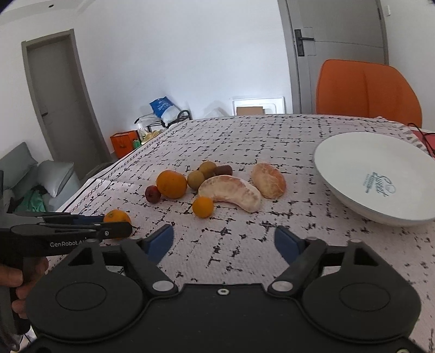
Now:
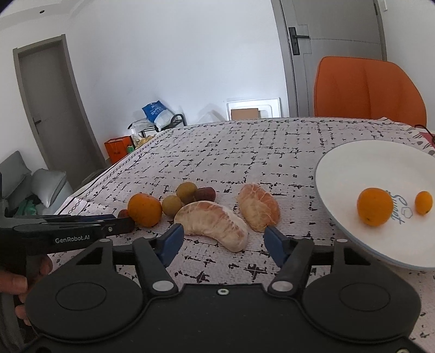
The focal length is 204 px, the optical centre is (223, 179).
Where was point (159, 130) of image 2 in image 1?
[167, 125]
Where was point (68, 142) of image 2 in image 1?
[75, 135]
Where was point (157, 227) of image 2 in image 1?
[182, 198]
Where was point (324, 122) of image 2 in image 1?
[324, 118]
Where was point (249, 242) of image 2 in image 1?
[262, 206]
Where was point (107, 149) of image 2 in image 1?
[113, 143]
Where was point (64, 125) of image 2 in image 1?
[71, 118]
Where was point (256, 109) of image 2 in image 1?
[261, 107]
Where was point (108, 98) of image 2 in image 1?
[116, 92]
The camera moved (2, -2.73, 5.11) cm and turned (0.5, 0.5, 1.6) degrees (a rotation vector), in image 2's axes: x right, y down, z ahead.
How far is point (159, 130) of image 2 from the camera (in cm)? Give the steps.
Match in image 1: (167, 125)
Lens distortion: small
With the camera's turn undone = (167, 125) rotated by (-0.5, -0.5, -1.6) degrees = (164, 128)
Parallax in x = 164 - 159 = 5 px, too small to triangulate
Depth ≈ 179.9 cm
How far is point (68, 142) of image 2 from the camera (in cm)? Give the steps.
Match in image 1: (75, 135)
Lens distortion: too large to triangulate
Depth ≈ 198.3 cm
